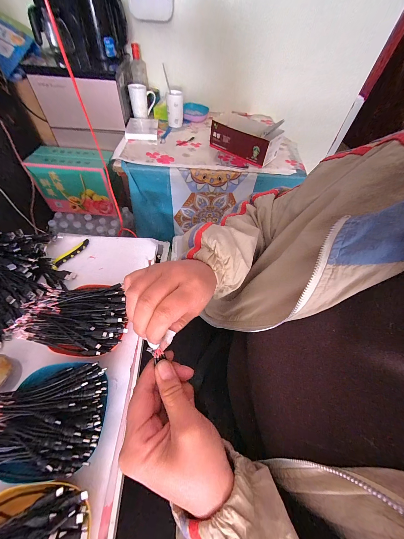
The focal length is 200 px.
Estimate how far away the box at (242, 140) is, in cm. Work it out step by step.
Edge pixels: (211, 122), (283, 131)
Real size parallel to the image plane: about 28.8 cm
Size in pixels = sqrt((283 - 211)^2 + (131 - 122)^2) = 73 px
Distance from the camera = focal length * real size / size in pixels = 200 * 28.8 / 73 = 78.9 cm
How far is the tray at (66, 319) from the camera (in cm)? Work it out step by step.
Edge pixels: (4, 333), (127, 319)
Real size parallel to the image plane: about 23.0 cm
Size in pixels = sqrt((127 - 4)^2 + (333 - 319)^2) = 124 px
Distance from the camera = focal length * real size / size in pixels = 200 * 23.0 / 124 = 37.1 cm
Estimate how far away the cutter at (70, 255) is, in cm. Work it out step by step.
Edge pixels: (52, 266), (89, 241)
Real size parallel to the image plane: about 10.7 cm
Size in pixels = sqrt((89 - 52)^2 + (266 - 241)^2) = 45 px
Distance from the camera = focal length * real size / size in pixels = 200 * 10.7 / 45 = 47.6 cm
